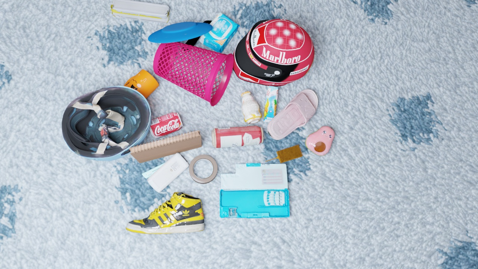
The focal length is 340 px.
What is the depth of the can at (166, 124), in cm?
114.2
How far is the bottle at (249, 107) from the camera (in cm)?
118.5
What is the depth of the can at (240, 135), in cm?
115.3
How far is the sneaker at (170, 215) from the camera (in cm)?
106.1
